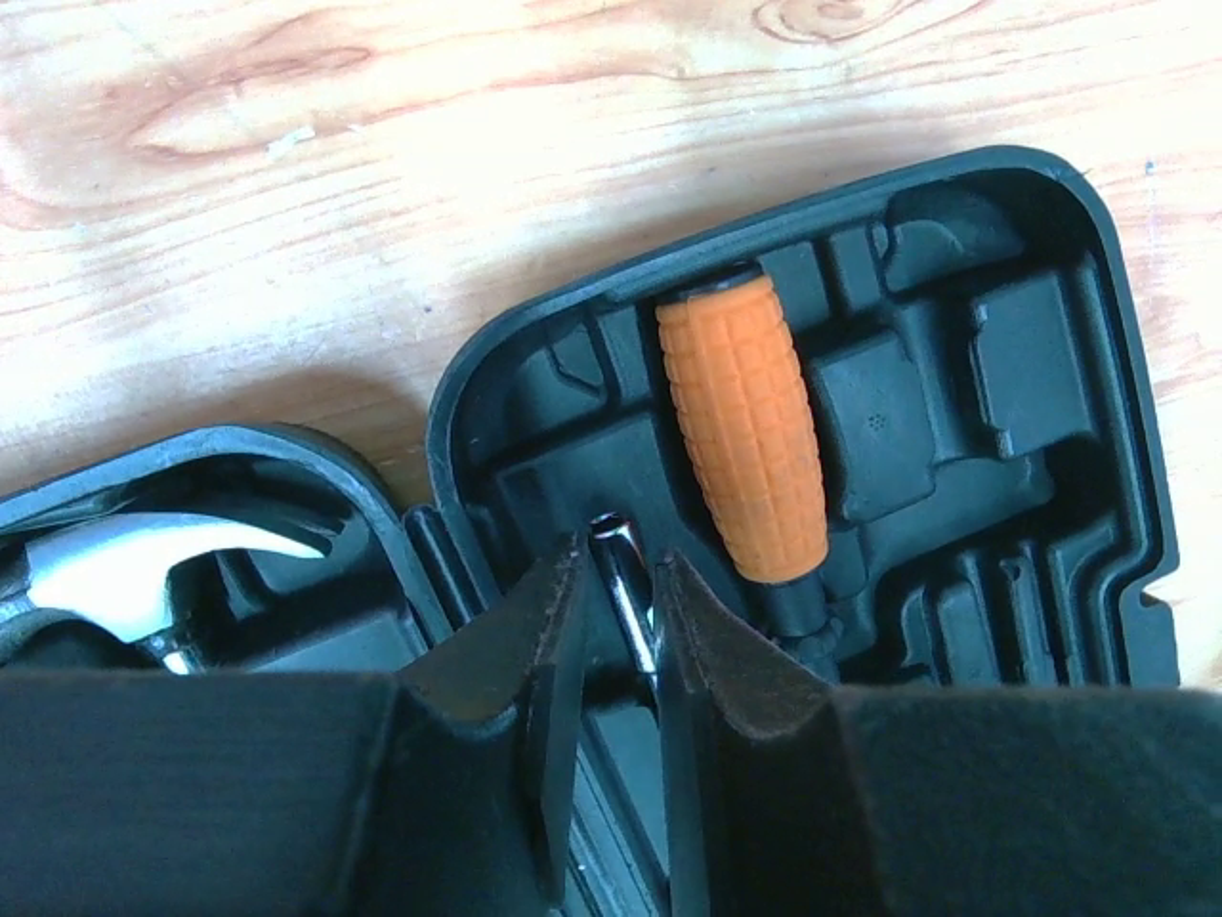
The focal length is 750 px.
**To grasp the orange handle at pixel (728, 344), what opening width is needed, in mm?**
Probably around 26 mm.

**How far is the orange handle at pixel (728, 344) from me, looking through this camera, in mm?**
Roughly 141 mm.

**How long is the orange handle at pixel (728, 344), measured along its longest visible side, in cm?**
It's 6.2 cm long.

